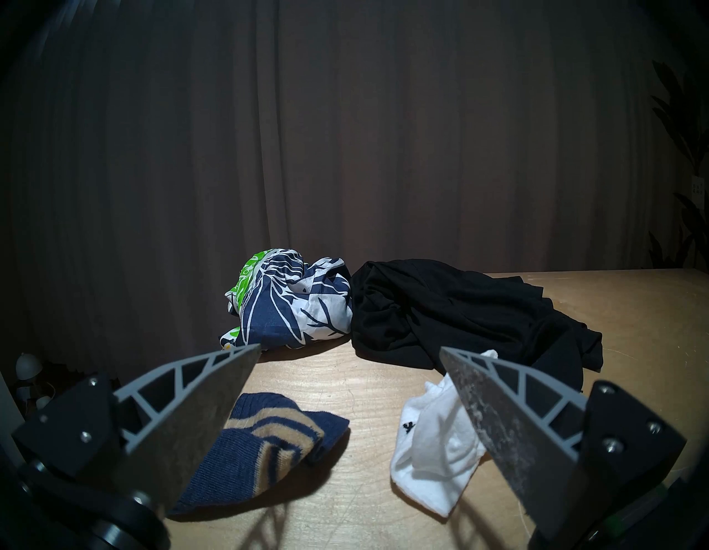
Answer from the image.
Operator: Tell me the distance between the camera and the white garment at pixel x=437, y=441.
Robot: Approx. 14.5 cm.
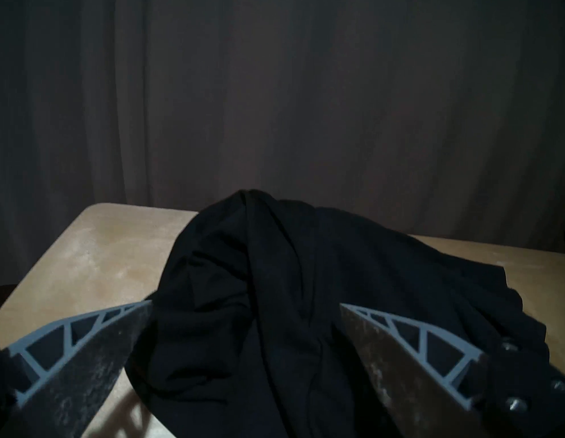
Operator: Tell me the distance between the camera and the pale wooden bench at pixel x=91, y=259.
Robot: Approx. 20.3 cm.
